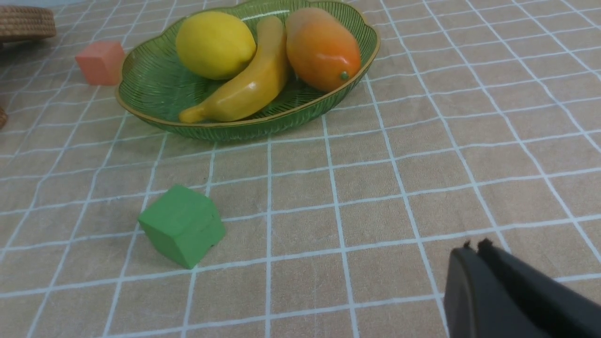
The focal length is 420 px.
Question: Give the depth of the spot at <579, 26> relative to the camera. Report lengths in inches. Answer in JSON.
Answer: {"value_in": 17.3}

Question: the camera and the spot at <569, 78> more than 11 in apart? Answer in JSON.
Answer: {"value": true}

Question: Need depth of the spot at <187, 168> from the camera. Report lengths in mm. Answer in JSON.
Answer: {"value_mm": 354}

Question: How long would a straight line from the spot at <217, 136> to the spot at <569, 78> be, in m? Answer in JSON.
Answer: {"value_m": 0.310}

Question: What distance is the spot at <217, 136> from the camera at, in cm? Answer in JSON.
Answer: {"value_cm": 33.9}

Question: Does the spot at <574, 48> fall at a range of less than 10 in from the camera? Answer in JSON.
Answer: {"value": false}

